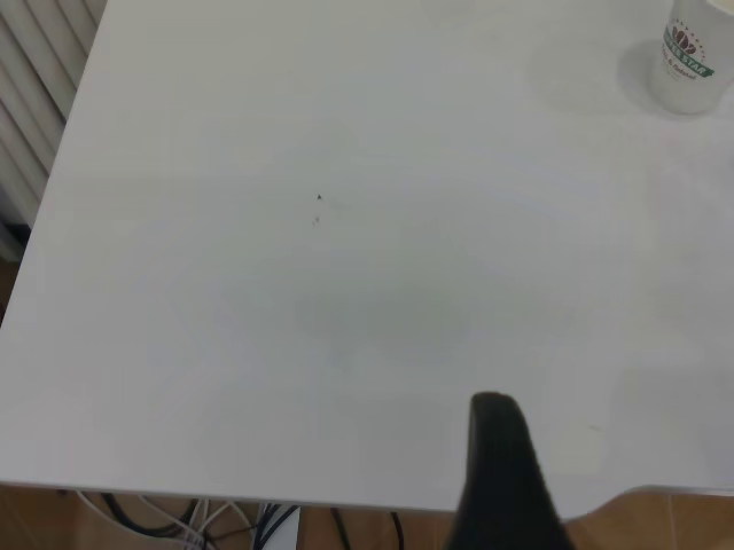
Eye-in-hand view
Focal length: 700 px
Q: Is it the spot at (57,502) or the spot at (90,205) that's closer to the camera?
A: Looks like the spot at (90,205).
Q: Is the spot at (78,508) in excess of 75 inches from the lens? Yes or no?
A: no
Q: What's the depth of the spot at (327,359) in this frame?
A: About 20.0 inches.
Q: For this image, determine the depth of the spot at (314,219).
A: It's about 22.0 inches away.
Q: From where this photo was taken, how far away is the spot at (392,172)?
A: The spot at (392,172) sits about 22.8 inches away.
